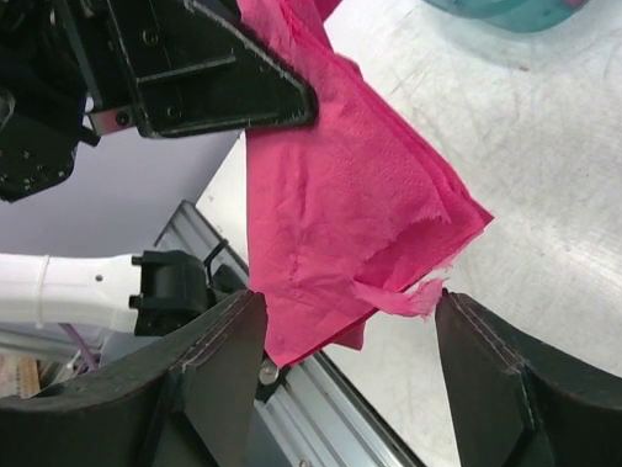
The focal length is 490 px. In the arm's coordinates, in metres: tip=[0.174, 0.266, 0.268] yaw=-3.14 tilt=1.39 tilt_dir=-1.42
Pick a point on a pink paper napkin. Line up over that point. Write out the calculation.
Pink paper napkin: at (357, 210)
Where the gripper would land: (393, 316)
Error right in the image ≈ 0.003 m
Error up in the image ≈ 0.031 m
Image right, in the arm's axes = (cos(yaw), sin(yaw)) = (cos(-3.14), sin(-3.14)) = (-1.000, -0.002)
Image up, in the arm's axes = (-sin(yaw), cos(yaw)) = (0.002, -1.000)
Move = error right · image right + error up · image up = 0.003 · (-1.000, -0.002) + 0.031 · (0.002, -1.000) = (-0.003, -0.031) m
New position = tip + move = (0.174, 0.266) + (-0.003, -0.031) = (0.171, 0.235) m
Distance to move = √((-0.003)² + (-0.031)²) = 0.031 m
Lined up before the move (within 0.02 m)? 0.031 ≥ 0.02, so no
